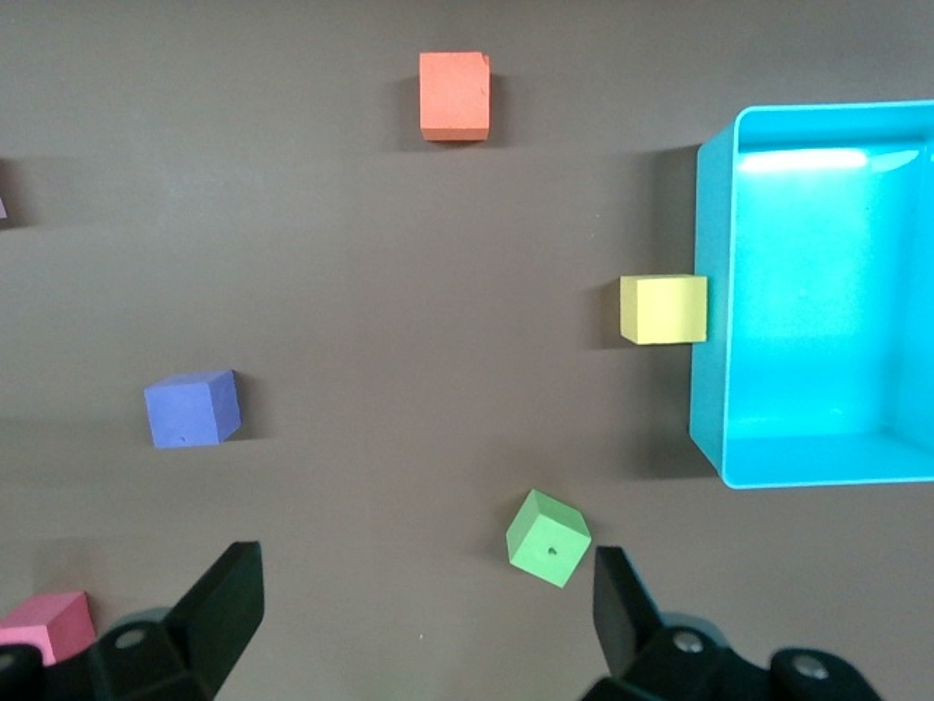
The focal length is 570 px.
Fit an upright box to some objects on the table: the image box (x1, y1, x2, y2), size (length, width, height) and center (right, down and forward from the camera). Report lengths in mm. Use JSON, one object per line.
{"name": "orange cube", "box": [419, 53, 490, 142], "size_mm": [66, 57, 62], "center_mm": [-10, -222, 507]}
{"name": "yellow block", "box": [620, 275, 708, 345], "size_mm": [69, 60, 62], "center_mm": [183, -43, 540]}
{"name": "blue cube", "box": [144, 369, 241, 448], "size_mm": [66, 65, 62], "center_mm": [-264, 53, 556]}

